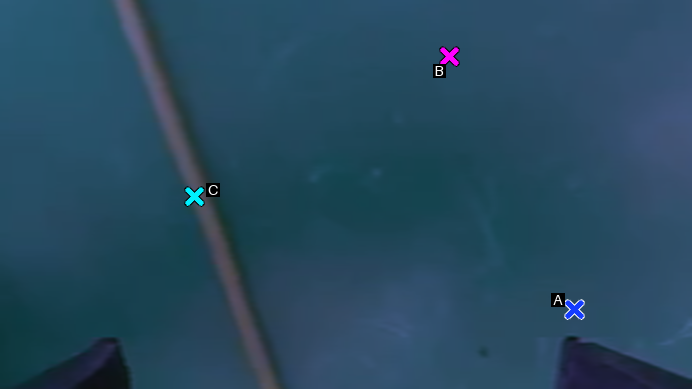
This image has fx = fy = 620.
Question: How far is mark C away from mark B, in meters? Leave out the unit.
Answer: 0.072

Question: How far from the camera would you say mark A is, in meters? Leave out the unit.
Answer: 0.164

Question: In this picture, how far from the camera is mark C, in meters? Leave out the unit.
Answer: 0.160

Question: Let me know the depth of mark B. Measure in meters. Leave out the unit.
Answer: 0.155

